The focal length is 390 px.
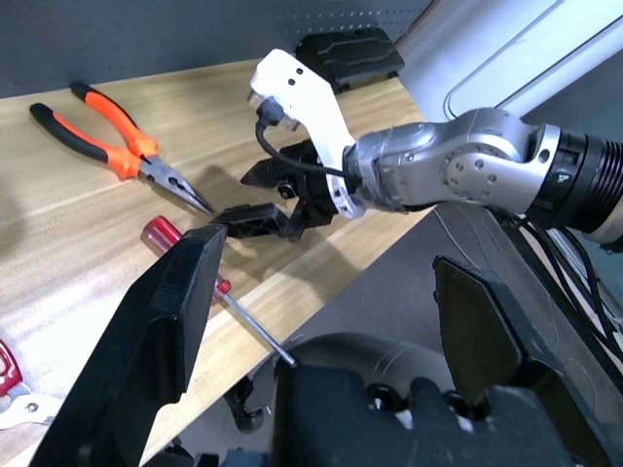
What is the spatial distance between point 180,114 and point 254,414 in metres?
0.658

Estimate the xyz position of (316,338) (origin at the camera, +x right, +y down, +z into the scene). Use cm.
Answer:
(1.1, 15.8, 58.9)

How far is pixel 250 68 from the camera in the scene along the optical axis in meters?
0.466

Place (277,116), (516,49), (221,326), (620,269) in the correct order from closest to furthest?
(277,116) → (221,326) → (516,49) → (620,269)

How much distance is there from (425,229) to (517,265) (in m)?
0.593

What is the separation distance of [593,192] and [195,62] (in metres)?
0.378

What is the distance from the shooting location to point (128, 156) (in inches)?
12.61

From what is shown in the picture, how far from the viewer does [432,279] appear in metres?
1.441

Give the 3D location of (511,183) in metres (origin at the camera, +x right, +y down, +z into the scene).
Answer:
(0.128, -0.033, 0.242)

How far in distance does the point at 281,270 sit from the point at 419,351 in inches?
8.64

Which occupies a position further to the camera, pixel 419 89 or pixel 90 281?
pixel 419 89

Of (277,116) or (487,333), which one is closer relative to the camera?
(487,333)

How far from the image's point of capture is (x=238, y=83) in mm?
444

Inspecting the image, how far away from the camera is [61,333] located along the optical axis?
25.9cm

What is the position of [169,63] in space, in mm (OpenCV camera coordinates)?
(-140, -172, 384)

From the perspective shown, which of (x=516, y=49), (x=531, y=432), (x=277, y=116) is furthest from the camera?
(x=516, y=49)

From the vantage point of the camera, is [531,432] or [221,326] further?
[221,326]

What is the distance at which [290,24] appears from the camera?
0.457 metres

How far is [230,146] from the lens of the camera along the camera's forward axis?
1.314ft

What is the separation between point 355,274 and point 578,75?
0.718 metres

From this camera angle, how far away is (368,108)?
1.874 feet

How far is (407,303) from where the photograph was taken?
132.4 centimetres

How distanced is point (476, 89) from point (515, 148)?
0.733 metres
